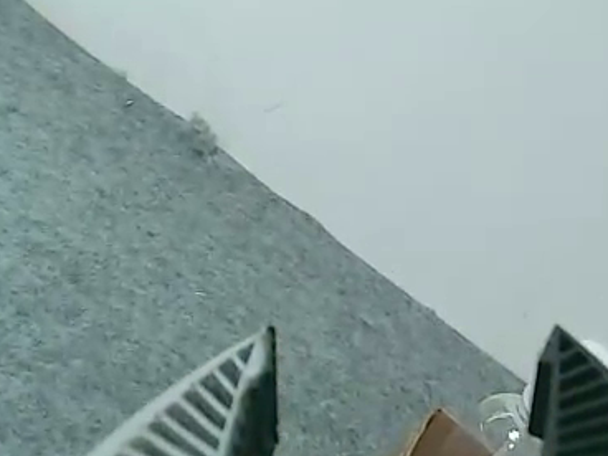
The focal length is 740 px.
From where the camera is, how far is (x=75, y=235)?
0.43 meters

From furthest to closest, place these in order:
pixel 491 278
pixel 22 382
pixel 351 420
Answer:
pixel 491 278
pixel 351 420
pixel 22 382

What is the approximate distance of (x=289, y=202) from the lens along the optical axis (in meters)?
0.60

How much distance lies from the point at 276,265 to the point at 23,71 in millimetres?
221

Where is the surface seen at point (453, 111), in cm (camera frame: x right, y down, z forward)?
(10.7, -8.3, 52.9)

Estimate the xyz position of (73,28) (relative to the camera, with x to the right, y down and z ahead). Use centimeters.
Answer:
(-18.2, -15.8, 61.8)

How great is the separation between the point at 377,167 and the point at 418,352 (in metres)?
0.14

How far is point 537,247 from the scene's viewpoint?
1.764 ft

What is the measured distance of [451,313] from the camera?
1.905ft

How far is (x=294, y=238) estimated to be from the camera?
22.14 inches

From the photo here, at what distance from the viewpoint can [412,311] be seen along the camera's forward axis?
0.57 meters

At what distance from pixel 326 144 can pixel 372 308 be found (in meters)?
0.13

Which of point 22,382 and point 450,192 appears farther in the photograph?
point 450,192

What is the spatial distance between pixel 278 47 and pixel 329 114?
0.06m

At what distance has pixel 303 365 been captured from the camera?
1.485 feet

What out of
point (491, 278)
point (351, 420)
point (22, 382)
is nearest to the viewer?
point (22, 382)

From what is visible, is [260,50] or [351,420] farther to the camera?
[260,50]

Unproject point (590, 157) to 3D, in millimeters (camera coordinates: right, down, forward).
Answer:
(196, -48, 499)

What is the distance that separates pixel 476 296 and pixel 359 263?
95 millimetres

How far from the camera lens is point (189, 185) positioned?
1.773 feet

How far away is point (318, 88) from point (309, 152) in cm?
5.1

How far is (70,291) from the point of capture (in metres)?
0.40

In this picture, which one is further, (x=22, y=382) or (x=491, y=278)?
(x=491, y=278)
